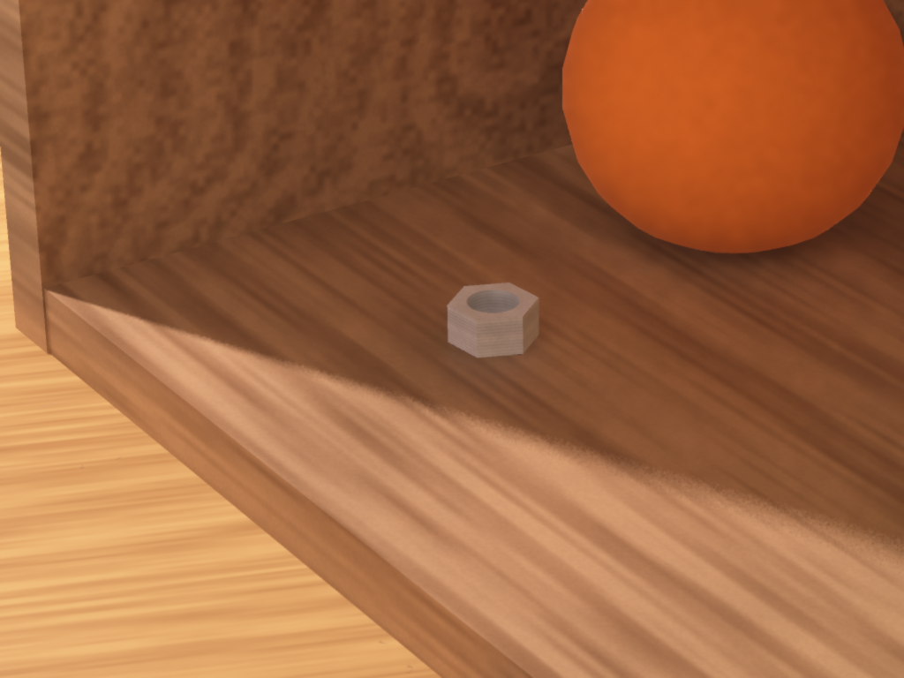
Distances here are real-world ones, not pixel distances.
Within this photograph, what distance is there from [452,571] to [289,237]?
147mm

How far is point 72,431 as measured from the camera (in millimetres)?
662

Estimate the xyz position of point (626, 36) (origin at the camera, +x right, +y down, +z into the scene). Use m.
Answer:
(0.035, -0.061, 0.665)

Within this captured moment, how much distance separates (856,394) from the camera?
63.7cm

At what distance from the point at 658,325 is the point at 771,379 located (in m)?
0.032

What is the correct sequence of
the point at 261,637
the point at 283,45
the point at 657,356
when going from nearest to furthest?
1. the point at 261,637
2. the point at 657,356
3. the point at 283,45

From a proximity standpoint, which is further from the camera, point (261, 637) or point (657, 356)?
point (657, 356)

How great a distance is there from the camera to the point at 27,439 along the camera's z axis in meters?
0.659

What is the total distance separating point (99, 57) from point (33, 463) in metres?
0.086

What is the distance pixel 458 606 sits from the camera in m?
0.569

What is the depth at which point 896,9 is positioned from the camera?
79.0 centimetres

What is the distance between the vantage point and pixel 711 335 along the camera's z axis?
2.169ft

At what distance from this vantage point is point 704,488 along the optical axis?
23.80 inches

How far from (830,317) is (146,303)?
14.0cm

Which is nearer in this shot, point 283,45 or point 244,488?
point 244,488

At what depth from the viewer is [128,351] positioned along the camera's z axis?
659mm

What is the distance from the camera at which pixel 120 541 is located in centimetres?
62.1

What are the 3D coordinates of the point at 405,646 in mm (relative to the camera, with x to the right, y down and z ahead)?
(-8, 55, 585)

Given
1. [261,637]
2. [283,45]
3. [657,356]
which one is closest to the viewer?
[261,637]

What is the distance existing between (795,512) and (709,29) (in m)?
0.112

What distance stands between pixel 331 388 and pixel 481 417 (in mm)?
32

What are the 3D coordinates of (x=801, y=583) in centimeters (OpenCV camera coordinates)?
(6.1, 4.3, 57.3)
